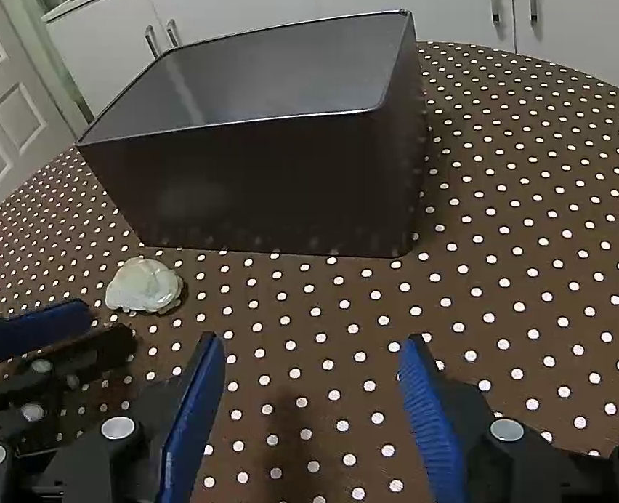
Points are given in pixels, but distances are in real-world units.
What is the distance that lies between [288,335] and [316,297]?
1.9cm

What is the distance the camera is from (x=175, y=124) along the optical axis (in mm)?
160

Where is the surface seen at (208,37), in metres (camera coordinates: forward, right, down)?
(0.893, -0.223, -0.467)

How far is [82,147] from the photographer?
0.588ft

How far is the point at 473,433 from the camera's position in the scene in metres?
0.078

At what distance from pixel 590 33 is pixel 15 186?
6.963ft

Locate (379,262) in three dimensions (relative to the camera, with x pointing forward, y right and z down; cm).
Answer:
(17.8, 2.8, 0.5)

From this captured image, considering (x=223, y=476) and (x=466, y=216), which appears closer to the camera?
(x=223, y=476)

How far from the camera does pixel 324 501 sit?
0.398 feet

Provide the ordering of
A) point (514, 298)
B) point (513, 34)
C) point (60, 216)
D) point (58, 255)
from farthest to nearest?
point (513, 34)
point (60, 216)
point (58, 255)
point (514, 298)

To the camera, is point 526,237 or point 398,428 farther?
point 526,237

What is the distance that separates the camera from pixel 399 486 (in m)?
0.119

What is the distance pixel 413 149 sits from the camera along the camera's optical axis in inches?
7.14

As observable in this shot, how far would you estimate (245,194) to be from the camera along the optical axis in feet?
0.569

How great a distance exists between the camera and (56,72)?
190.6cm

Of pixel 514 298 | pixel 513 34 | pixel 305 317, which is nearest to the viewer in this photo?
pixel 514 298

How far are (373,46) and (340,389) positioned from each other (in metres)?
0.130

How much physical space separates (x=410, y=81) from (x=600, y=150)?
0.104 m

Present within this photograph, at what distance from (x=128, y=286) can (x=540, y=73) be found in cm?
26.3

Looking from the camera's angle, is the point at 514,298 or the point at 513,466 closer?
the point at 513,466

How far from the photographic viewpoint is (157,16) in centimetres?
88.2

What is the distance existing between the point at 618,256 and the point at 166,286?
0.189m

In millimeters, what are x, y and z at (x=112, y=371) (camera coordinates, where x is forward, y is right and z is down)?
(175, -83, 52)
